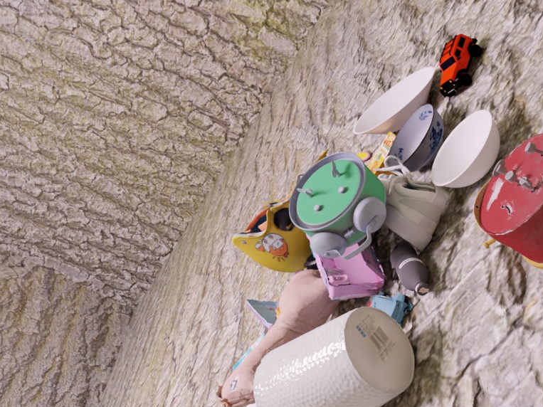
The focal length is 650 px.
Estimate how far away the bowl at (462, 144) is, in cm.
82.6
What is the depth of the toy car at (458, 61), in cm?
102.0
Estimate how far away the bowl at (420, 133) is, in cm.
99.4
